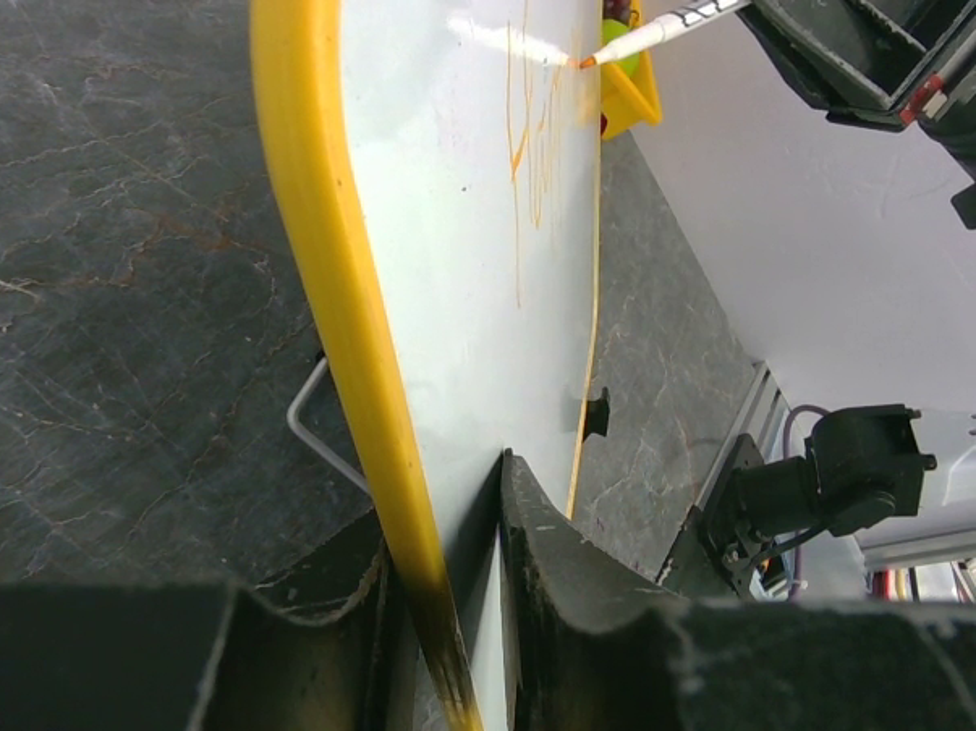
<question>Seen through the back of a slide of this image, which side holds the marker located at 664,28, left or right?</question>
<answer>left</answer>
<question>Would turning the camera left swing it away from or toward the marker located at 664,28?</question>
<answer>away from</answer>
